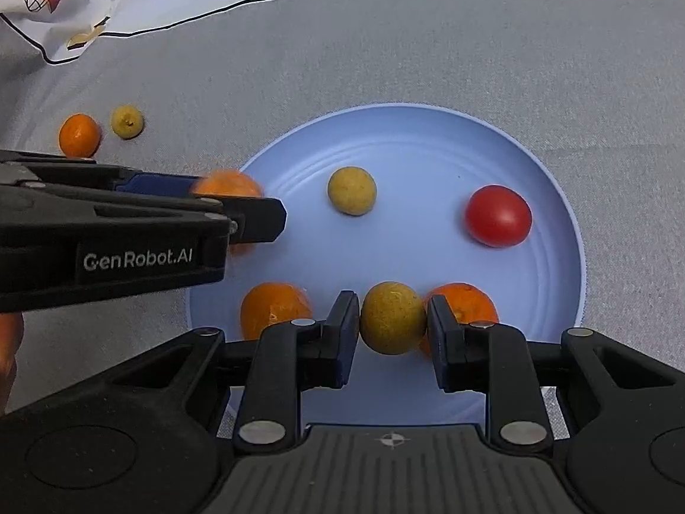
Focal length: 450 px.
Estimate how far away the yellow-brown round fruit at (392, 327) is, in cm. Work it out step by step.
Actual span ~ 2.3 cm
Opposite edges: (392, 282), (392, 354)
Span in pixels = 354 - 282 = 72 px
Depth = focal length * actual span / span in pixels = 450 * 2.3 / 72 = 14.4 cm
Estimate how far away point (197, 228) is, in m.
0.12
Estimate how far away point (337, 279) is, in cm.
23.1
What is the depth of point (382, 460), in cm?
5.2
